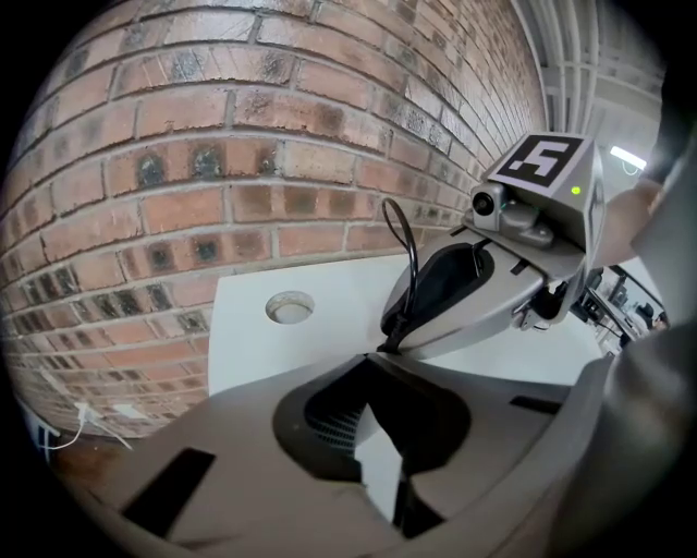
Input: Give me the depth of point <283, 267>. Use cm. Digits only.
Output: 25.6
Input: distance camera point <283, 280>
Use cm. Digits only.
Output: 22.8
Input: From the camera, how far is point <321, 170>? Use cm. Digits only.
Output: 21.1
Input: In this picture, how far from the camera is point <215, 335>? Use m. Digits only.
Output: 0.128
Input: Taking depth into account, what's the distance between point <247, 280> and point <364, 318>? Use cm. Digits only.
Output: 17.3
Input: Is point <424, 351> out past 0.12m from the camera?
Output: no
